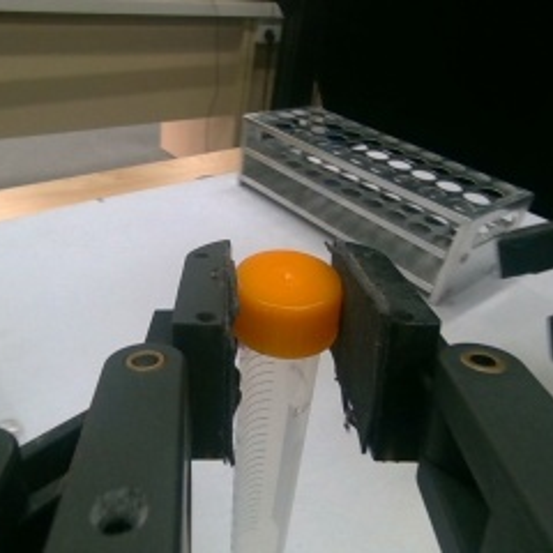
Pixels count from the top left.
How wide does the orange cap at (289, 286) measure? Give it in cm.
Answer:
about 1.9 cm
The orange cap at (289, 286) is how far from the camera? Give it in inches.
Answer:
about 3.7 in
